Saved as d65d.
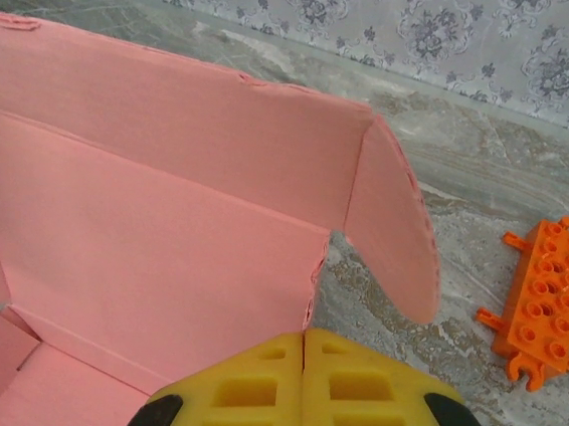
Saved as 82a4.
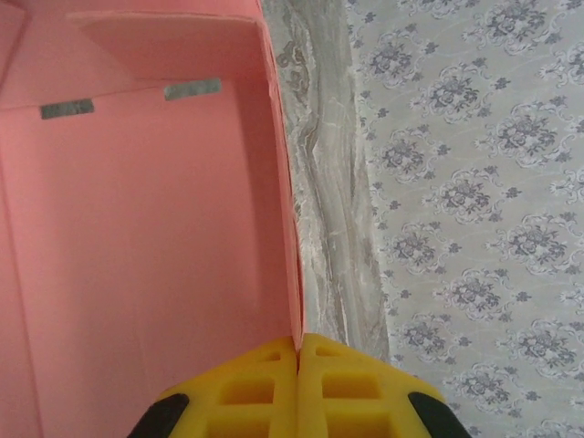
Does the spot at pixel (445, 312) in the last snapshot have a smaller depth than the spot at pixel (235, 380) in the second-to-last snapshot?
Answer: no
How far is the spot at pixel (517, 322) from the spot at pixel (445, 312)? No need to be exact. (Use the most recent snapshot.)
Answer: 8 cm
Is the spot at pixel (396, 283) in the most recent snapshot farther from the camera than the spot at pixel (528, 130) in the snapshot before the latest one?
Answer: yes
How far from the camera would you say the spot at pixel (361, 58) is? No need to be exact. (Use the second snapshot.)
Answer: 44 cm
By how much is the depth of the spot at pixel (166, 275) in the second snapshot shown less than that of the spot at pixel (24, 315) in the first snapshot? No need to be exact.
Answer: 6 cm
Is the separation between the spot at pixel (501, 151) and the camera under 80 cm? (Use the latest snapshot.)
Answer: yes
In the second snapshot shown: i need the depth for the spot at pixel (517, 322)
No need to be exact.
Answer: 40 cm
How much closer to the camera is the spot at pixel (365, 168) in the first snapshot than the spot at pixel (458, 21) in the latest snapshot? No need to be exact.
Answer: 30 cm
